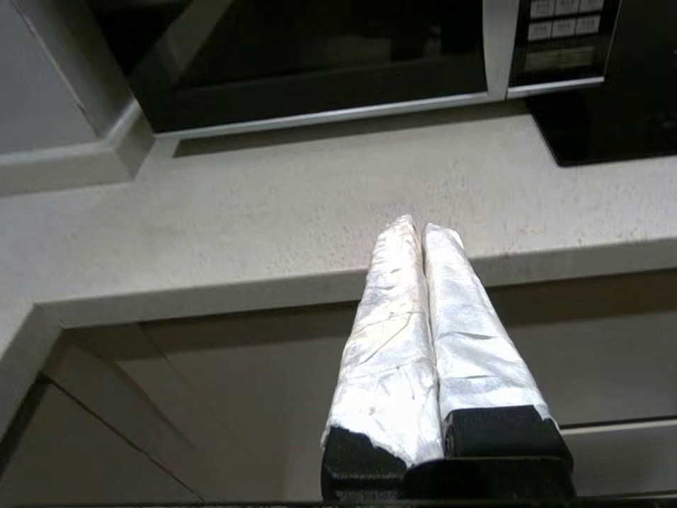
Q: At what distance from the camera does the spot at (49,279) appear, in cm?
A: 45.0 centimeters, roughly.
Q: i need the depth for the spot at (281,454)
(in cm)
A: About 69.6 centimeters.
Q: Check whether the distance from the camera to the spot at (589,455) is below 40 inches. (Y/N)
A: Y
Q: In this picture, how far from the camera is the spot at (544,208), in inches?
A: The depth is 15.1 inches.
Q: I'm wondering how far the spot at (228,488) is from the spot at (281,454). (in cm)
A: About 16.5 centimeters.
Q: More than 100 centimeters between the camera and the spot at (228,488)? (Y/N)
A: N
